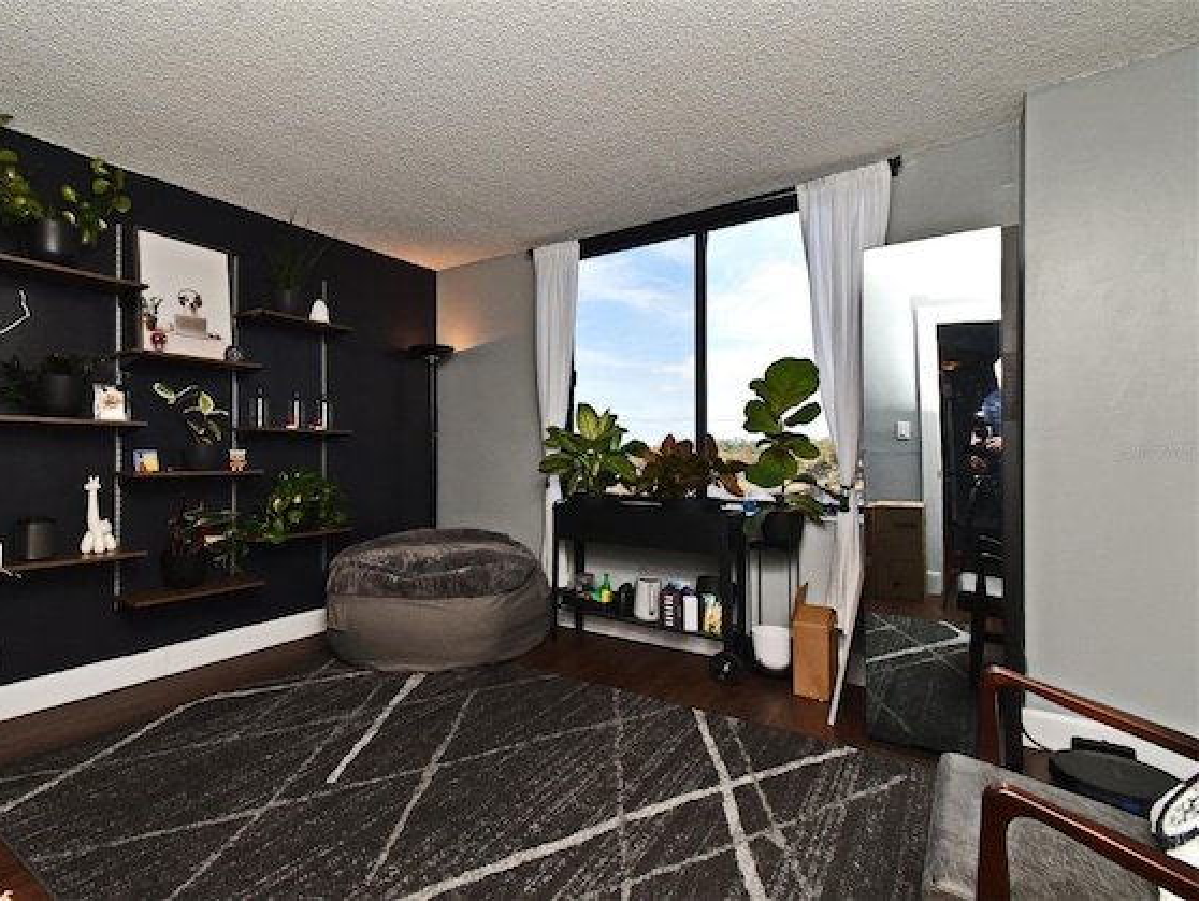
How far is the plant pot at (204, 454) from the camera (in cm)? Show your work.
Edges: (182, 455), (226, 455)
True size: about 22.3 cm
Size in pixels = 226 - 182 = 44 px
Focal length: about 610 px
Distance = focal length * true size / size in pixels = 610 * 22.3 / 44 = 309.2 cm
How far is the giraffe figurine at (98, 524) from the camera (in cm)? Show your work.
Edges: (96, 475), (96, 555)
True size: about 36.4 cm
Size in pixels = 555 - 475 = 80 px
Distance = focal length * true size / size in pixels = 610 * 36.4 / 80 = 277.6 cm
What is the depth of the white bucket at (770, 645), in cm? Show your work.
Edges: (770, 624), (771, 671)
True size: about 23.7 cm
Size in pixels = sqrt((771 - 770)^2 + (671 - 624)^2) = 47 px
Distance = focal length * true size / size in pixels = 610 * 23.7 / 47 = 307.6 cm
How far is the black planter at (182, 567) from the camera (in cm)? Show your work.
Edges: (162, 569), (208, 569)
True size: about 23.1 cm
Size in pixels = 208 - 162 = 46 px
Distance = focal length * true size / size in pixels = 610 * 23.1 / 46 = 306.3 cm
